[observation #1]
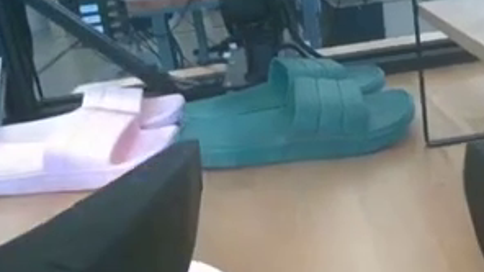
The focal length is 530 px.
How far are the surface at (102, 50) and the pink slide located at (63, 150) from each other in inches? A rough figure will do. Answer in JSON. {"result_in": 11}
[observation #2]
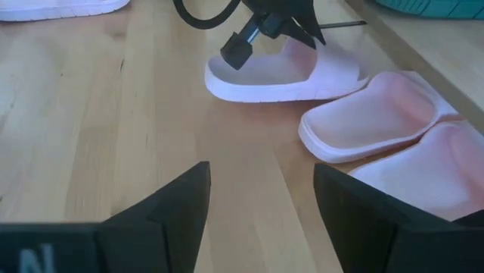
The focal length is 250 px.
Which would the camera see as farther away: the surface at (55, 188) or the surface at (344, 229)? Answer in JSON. {"result": "surface at (55, 188)"}
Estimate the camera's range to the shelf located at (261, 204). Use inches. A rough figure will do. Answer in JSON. {"result_in": 11}
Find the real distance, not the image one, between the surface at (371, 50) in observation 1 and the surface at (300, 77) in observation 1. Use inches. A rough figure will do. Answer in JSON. {"result_in": 11}
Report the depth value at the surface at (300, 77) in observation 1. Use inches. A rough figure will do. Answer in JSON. {"result_in": 23}
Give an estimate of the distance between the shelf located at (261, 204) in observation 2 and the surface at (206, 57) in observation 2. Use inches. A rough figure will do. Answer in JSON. {"result_in": 11}
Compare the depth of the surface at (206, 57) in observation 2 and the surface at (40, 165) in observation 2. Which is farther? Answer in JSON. {"result": "surface at (206, 57) in observation 2"}
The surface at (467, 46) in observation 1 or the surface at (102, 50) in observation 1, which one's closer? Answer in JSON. {"result": "surface at (467, 46) in observation 1"}
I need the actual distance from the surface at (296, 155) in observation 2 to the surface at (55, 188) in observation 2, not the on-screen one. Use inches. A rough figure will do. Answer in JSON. {"result_in": 11}
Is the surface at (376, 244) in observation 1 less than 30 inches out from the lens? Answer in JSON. {"result": true}
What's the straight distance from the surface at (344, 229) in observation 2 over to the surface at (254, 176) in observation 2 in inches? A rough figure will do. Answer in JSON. {"result_in": 8}
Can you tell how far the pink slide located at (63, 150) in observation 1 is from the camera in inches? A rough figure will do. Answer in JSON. {"result_in": 22}
